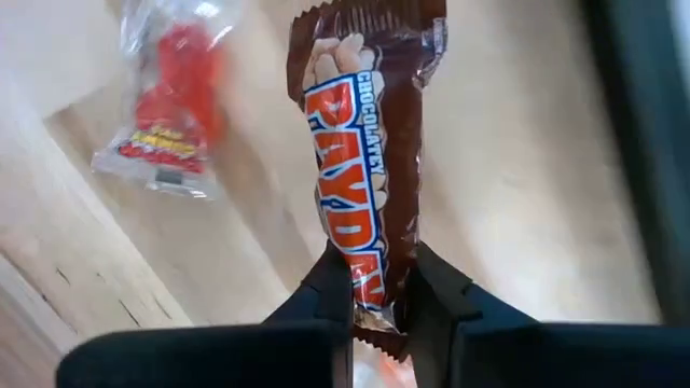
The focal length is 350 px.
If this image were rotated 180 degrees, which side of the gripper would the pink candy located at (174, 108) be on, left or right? right
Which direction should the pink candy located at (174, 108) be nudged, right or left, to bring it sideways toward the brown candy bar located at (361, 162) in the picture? right
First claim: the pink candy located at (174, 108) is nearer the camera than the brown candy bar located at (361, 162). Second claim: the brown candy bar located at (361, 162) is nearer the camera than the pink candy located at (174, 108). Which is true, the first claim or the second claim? the second claim
